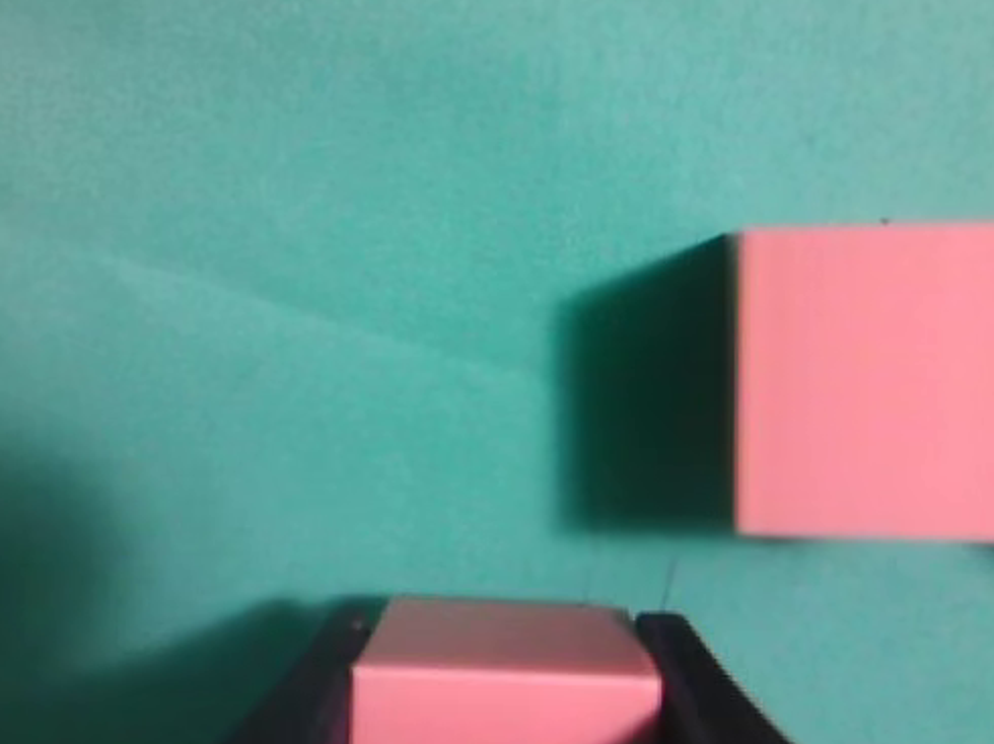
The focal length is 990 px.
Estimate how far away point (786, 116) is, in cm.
12.3
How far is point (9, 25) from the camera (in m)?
0.145
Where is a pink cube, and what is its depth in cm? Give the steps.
Location: (905, 349)
Edge pixels: (904, 536), (907, 226)
Span in pixels = sqrt((907 - 904)**2 + (536 - 226)**2) = 310 px
True span ~ 3.0 cm
Depth = focal length * true span / span in pixels = 990 * 3.0 / 310 = 9.6 cm
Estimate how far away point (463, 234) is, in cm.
13.3
